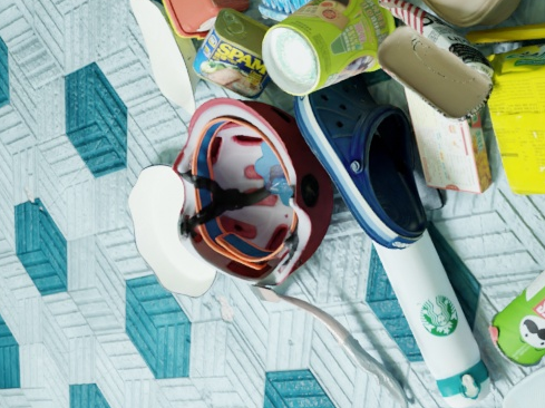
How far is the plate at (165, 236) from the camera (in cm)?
151.7
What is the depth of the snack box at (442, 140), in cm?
113.1
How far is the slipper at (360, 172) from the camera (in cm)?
116.2
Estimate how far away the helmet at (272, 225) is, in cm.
129.3
